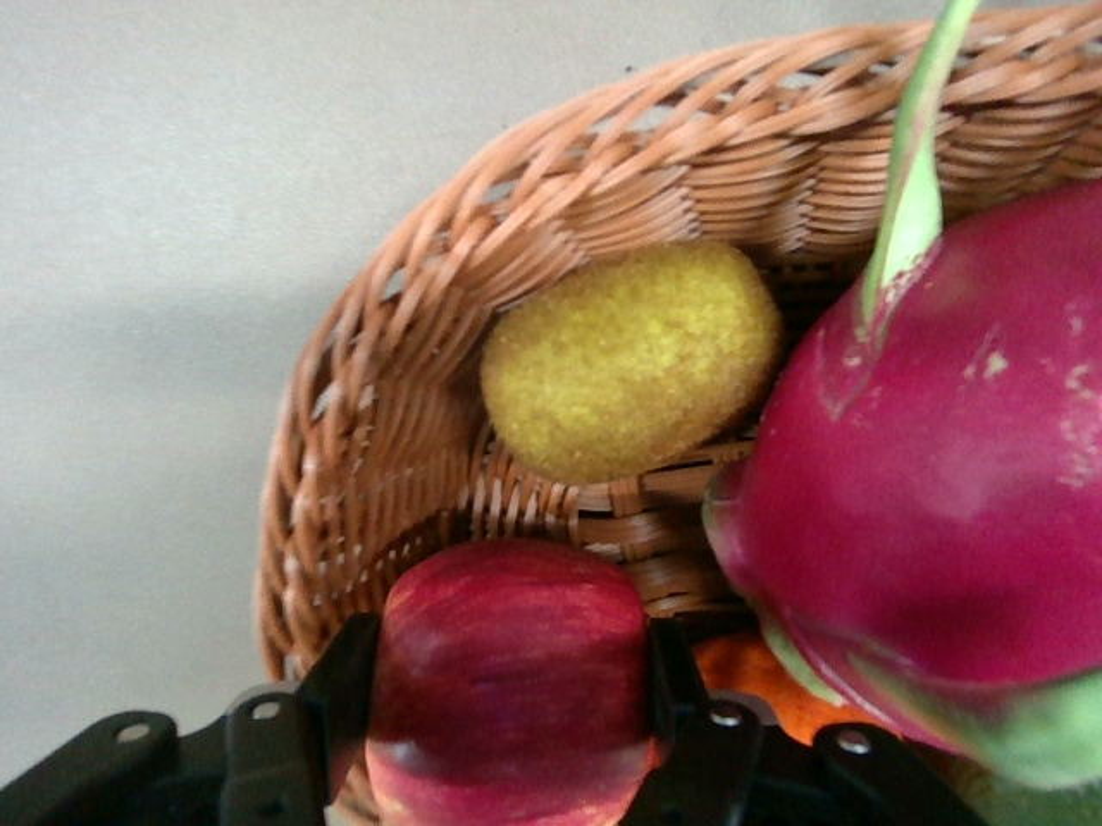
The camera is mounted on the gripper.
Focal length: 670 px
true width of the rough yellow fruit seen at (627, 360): 4.6 centimetres
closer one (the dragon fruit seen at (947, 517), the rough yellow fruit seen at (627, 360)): the dragon fruit
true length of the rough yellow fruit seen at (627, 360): 6.5 centimetres
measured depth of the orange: 16.9 centimetres
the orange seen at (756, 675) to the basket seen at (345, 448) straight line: 11.6 centimetres
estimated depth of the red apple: 13.5 centimetres
